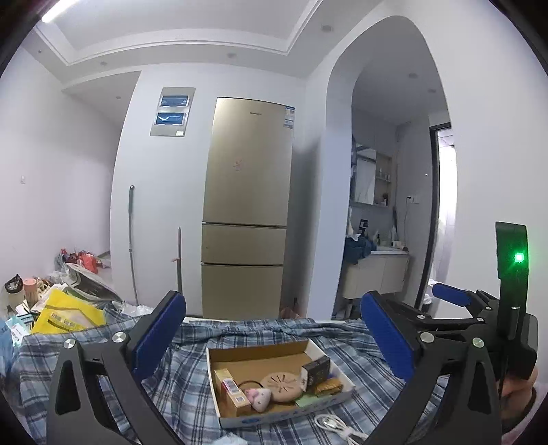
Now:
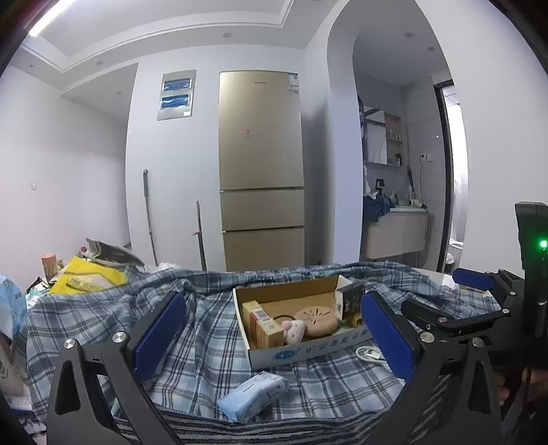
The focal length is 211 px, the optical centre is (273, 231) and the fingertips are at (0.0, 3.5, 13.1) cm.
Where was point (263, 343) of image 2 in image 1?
[231, 409]
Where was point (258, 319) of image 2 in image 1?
[228, 390]
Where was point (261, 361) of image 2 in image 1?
[229, 423]
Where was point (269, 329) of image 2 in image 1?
[237, 401]
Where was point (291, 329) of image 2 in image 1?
[257, 397]
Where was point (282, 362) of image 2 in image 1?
[248, 425]
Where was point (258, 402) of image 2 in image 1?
out of view
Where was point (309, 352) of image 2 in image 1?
[273, 418]
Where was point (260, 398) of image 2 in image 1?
out of view
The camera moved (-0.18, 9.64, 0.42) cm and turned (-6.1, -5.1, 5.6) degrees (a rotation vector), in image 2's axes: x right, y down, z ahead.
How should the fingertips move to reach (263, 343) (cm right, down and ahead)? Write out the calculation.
Match in image 1: (231, 409)
Lens distortion: too large to triangulate
Depth by eye ≈ 25.6 cm
Right of the camera ≈ -1.4 cm
Down from the camera ≈ 15.2 cm
From the fingertips = (right, down, depth) - fingertips = (-1.4, 15.2, 25.6) - (0.0, 3.5, 13.1) = (-1.4, 11.7, 12.5) cm
If I closed now, would that point be between the fingertips? no
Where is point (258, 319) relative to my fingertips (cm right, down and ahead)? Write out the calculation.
Match in image 1: (228, 390)
Lens distortion: too large to triangulate
Depth by eye ≈ 26.9 cm
Right of the camera ≈ -2.1 cm
Down from the camera ≈ 12.0 cm
From the fingertips = (right, down, depth) - fingertips = (-2.1, 12.0, 26.9) - (0.0, 3.5, 13.1) = (-2.1, 8.5, 13.8) cm
If I closed now, would that point be between the fingertips? no
